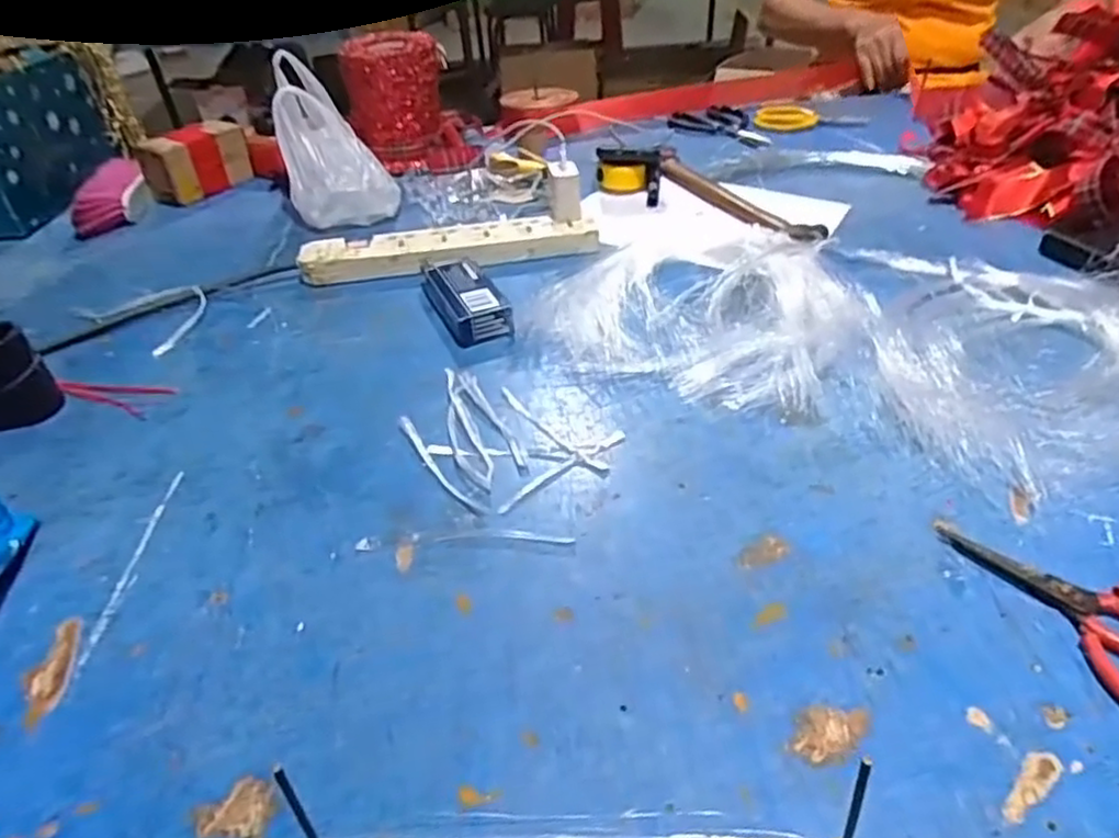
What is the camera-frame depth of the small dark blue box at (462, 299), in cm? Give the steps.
Edge pixels: (443, 262), (493, 340)
Physical size across the view ~ 8.8 cm
Size in the image = sqrt((493 - 443)**2 + (340 - 262)**2) = 93 px
Focal length ~ 750 px
Distance from the camera = focal length * physical size / size in the image = 750 * 8.8 / 93 = 71.0 cm
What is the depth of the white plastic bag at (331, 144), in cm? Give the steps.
Edge pixels: (272, 56), (395, 215)
Physical size across the view ~ 24.7 cm
Size in the image = sqrt((395 - 272)**2 + (215 - 56)**2) = 201 px
Distance from the camera = focal length * physical size / size in the image = 750 * 24.7 / 201 = 92.2 cm
